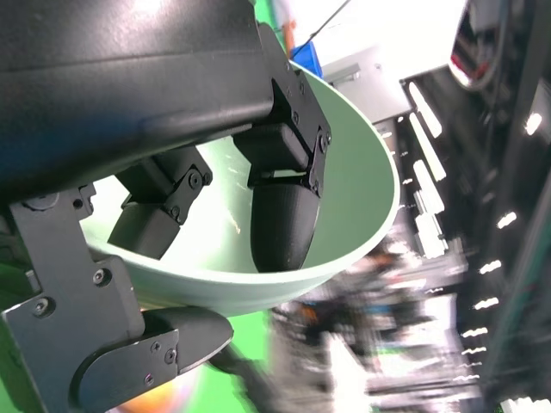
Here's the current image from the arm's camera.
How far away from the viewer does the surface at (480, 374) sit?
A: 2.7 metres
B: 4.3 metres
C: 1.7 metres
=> B
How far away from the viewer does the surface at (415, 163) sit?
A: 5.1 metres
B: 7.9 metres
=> A
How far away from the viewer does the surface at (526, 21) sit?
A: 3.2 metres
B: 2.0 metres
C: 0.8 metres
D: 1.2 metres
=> A
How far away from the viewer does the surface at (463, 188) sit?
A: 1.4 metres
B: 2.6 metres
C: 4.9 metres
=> C
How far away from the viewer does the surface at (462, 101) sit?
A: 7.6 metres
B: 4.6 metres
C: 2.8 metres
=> B
